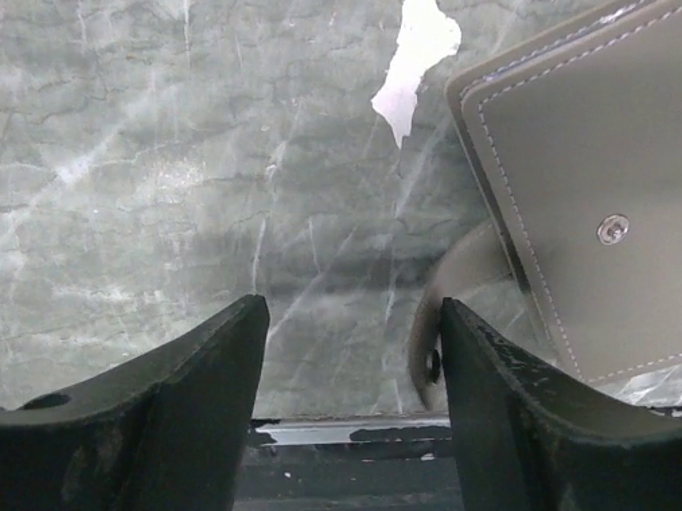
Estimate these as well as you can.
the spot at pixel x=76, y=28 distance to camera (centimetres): 12.2
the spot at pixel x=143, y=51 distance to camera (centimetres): 12.5
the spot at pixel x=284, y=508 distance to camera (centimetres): 21.4
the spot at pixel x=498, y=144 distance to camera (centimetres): 12.4
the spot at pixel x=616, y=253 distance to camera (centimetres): 13.8
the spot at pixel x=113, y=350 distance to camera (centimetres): 17.0
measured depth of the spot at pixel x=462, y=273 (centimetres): 15.7
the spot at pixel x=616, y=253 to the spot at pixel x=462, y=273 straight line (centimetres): 4.3
